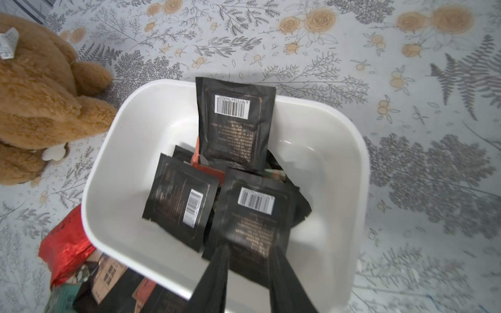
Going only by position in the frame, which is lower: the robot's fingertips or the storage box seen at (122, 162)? the robot's fingertips
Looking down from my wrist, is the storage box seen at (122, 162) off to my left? yes
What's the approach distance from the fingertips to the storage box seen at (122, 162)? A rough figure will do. 4 inches
